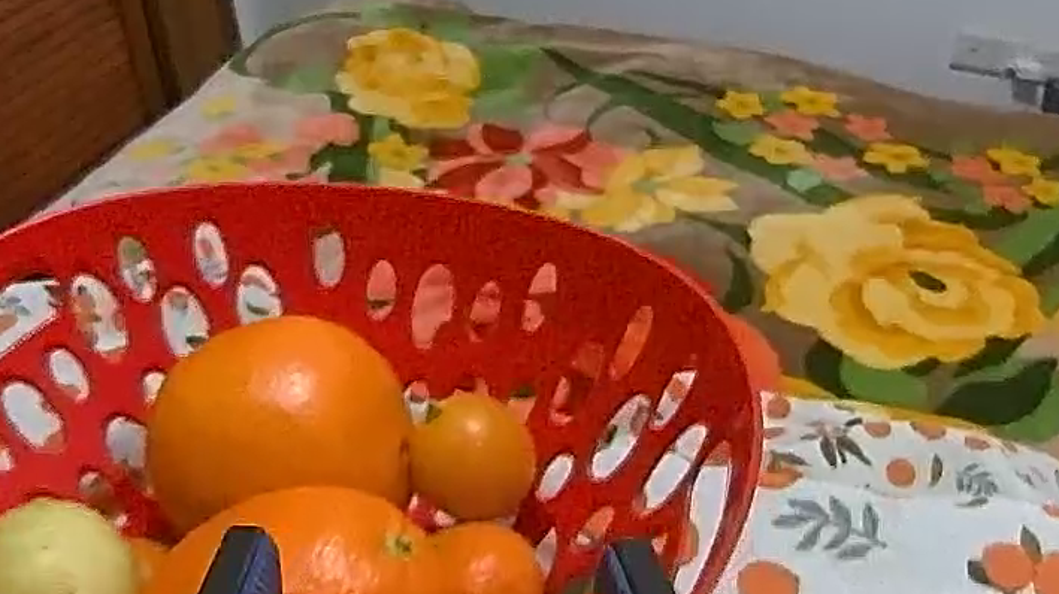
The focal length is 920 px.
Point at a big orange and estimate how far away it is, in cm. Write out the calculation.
Location: (290, 400)
Edges: (146, 435), (404, 402)
Apparent size = sqrt((404 - 146)^2 + (435 - 402)^2) = 260 px
Physical size: about 7.7 cm
Distance from the camera = focal length * physical size / apparent size = 920 * 7.7 / 260 = 27.2 cm
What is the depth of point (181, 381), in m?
0.262
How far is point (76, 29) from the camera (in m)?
1.159
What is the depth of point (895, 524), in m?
0.273
